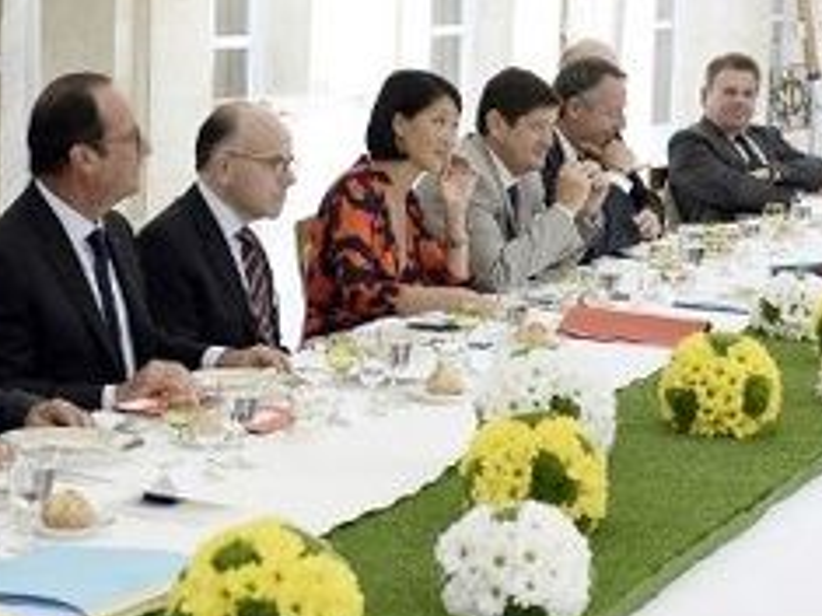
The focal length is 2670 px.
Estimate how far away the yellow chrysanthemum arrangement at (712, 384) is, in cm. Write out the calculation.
Endpoints: (656, 386), (784, 386)
Physical size ≈ 22.8 cm
Apparent size = 784 - 656 = 128 px
Depth = focal length · physical size / apparent size = 2670 · 22.8 / 128 = 475.6 cm
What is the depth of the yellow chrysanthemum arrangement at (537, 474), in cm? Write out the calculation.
Endpoints: (460, 472), (609, 472)
Physical size ≈ 21.0 cm
Apparent size = 609 - 460 = 149 px
Depth = focal length · physical size / apparent size = 2670 · 21.0 / 149 = 376.3 cm
